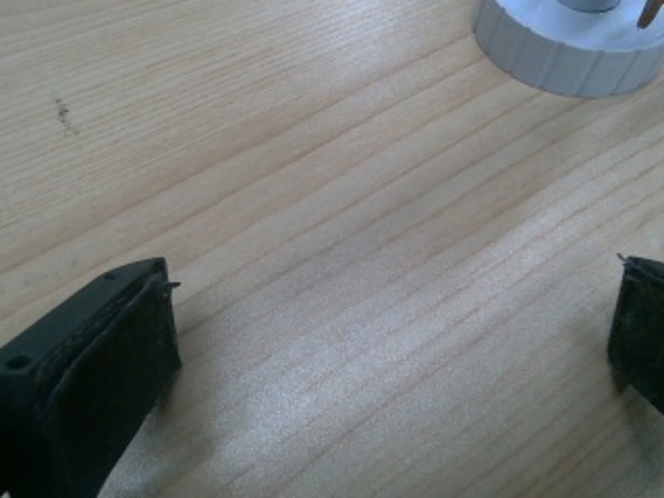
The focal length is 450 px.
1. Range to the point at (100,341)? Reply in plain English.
The point at (100,341) has a depth from the camera of 6.3 centimeters.
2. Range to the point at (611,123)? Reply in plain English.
The point at (611,123) has a depth from the camera of 12.2 centimeters.
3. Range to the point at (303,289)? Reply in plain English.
The point at (303,289) has a depth from the camera of 10.3 centimeters.
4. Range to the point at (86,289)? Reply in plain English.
The point at (86,289) has a depth from the camera of 7.1 centimeters.
